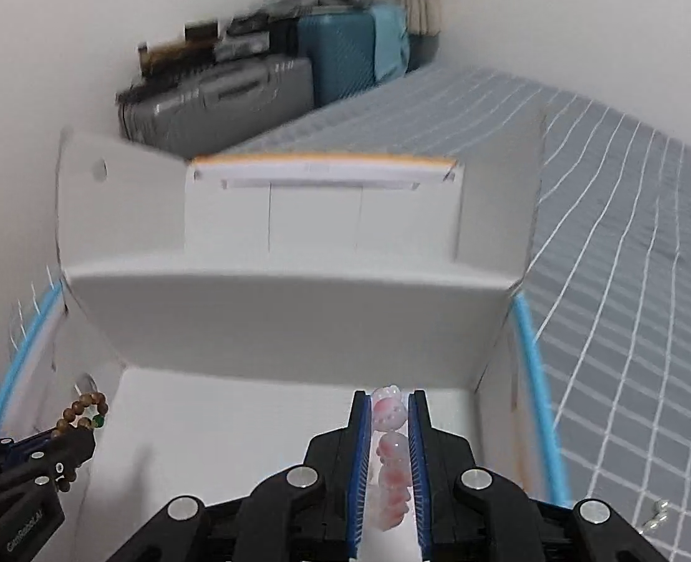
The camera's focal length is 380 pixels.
sensor-to-box at pixel (x=283, y=297) distance (mm)	240
lens-to-surface at (x=565, y=386) distance (mm)	291
farthest of the surface at (x=670, y=506) and the surface at (x=325, y=474)	surface at (x=670, y=506)
deeper of the surface at (x=506, y=262) and the surface at (x=212, y=147)	surface at (x=212, y=147)
the surface at (x=216, y=48) distance to camera (mm)	764
depth reading for the surface at (x=217, y=143) (mm)	760
